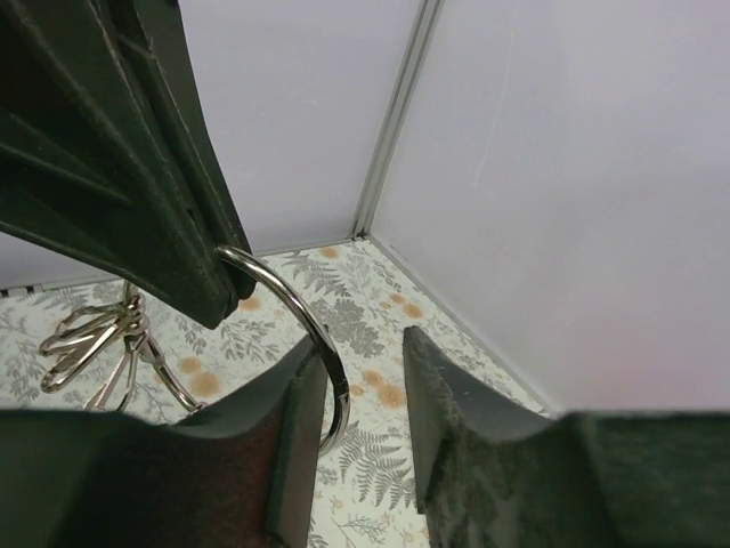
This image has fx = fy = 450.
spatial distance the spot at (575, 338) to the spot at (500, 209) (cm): 25
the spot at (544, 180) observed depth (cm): 70
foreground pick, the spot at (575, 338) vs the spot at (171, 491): spot at (171, 491)
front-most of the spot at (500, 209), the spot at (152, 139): spot at (152, 139)
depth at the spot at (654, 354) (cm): 62
